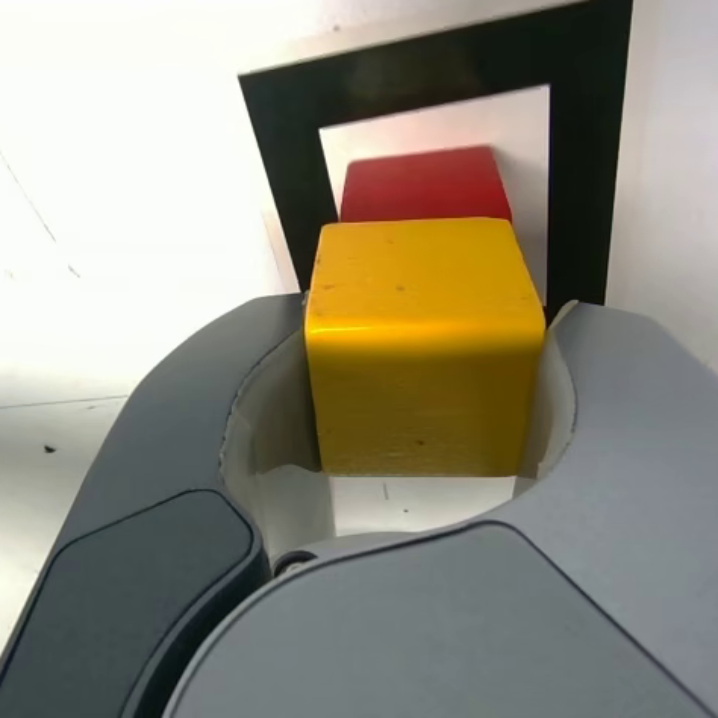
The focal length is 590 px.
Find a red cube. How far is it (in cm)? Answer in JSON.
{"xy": [423, 184], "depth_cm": 15.1}
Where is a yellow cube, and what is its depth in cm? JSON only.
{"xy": [426, 341], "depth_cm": 9.6}
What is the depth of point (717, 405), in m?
0.075
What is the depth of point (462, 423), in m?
0.105
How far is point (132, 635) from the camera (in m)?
0.061
